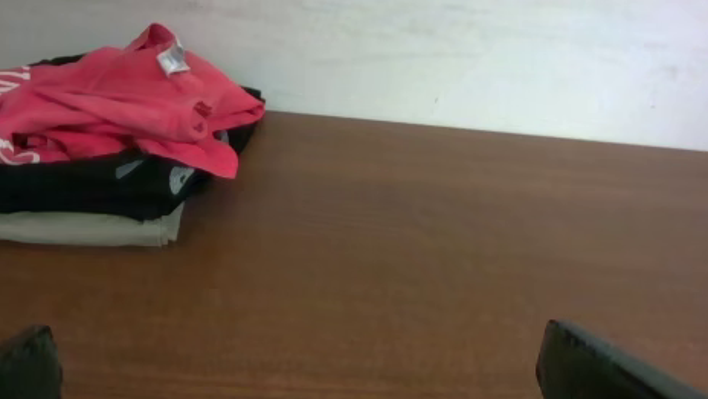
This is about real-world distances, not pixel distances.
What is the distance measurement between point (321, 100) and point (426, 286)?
1.047ft

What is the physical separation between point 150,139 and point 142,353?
0.165 m

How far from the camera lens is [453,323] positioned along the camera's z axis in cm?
35.6

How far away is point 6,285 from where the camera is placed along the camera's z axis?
0.321 m

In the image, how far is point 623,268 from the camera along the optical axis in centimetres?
43.8

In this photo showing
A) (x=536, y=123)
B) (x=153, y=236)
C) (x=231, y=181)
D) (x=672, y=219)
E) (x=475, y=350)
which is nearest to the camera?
(x=475, y=350)

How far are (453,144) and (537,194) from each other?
0.402 ft

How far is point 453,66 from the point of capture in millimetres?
604

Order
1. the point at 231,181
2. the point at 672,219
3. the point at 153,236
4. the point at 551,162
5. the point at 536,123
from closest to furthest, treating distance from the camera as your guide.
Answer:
the point at 153,236
the point at 231,181
the point at 672,219
the point at 551,162
the point at 536,123

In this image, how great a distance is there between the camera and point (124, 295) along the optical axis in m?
0.330

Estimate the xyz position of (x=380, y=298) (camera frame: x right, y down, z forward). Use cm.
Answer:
(1.8, 7.1, 36.6)

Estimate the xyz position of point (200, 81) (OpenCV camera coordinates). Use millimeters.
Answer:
(-144, -110, 449)

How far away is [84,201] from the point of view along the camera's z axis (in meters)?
0.353

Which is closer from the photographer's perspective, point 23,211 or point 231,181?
point 23,211

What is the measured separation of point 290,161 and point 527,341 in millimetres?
284

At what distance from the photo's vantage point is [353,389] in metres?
0.297

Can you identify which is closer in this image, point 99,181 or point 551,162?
point 99,181

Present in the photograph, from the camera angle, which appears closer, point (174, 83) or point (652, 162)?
point (174, 83)

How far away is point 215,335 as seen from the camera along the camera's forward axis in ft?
1.032

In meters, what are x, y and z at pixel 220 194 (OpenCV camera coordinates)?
(-0.124, -0.004, 0.450)

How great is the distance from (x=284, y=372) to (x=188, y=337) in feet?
0.216

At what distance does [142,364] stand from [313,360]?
0.337 feet

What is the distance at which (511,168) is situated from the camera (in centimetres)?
57.2
